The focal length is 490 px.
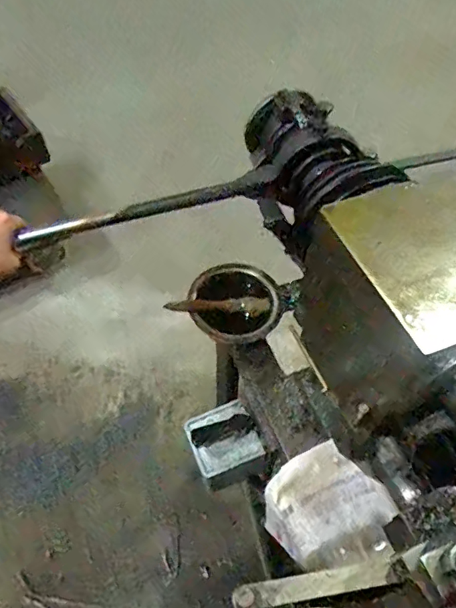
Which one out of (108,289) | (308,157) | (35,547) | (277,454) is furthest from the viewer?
(108,289)

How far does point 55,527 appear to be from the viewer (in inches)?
48.35

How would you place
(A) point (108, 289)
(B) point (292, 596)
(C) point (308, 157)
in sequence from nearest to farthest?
1. (B) point (292, 596)
2. (C) point (308, 157)
3. (A) point (108, 289)

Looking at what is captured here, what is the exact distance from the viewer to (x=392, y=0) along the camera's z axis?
89.5 centimetres

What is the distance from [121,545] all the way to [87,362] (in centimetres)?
56.0

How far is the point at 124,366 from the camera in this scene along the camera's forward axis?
5.086ft

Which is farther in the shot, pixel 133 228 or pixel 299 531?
pixel 133 228

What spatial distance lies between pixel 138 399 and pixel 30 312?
424 mm

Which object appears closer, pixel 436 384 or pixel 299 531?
pixel 436 384

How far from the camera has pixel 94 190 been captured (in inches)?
29.38

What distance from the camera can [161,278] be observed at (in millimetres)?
1590

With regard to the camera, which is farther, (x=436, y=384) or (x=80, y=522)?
(x=80, y=522)

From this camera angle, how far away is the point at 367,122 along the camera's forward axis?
1055 mm

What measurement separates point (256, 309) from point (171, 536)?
0.79 metres

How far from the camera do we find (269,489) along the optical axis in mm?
651

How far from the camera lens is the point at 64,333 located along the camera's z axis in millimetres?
1523

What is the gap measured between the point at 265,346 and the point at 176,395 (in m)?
0.81

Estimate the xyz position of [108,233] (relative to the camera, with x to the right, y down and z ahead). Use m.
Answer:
(-0.365, -0.215, 1.477)

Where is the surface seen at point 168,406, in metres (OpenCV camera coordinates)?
(-0.174, 0.301, 1.426)

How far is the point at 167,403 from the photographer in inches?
56.56

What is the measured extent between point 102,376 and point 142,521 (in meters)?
0.47

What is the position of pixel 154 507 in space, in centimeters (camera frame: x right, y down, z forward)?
(-18.9, 52.4, 125.4)

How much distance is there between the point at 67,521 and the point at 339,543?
0.92 m
